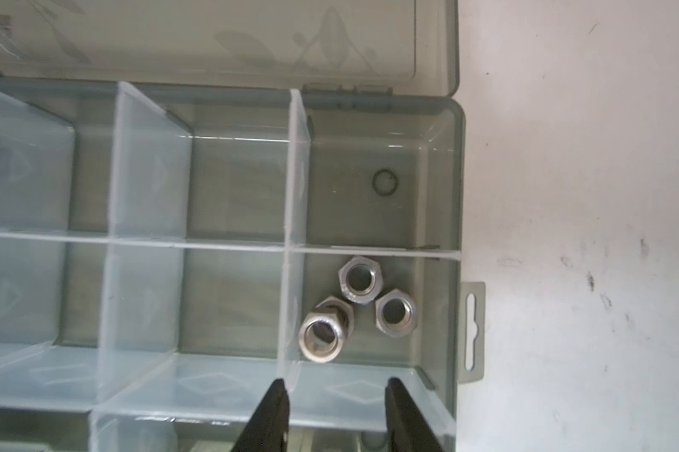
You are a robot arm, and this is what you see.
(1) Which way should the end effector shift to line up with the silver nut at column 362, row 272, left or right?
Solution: right
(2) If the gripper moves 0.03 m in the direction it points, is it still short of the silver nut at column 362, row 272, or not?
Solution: yes
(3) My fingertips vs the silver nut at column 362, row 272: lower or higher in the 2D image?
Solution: lower
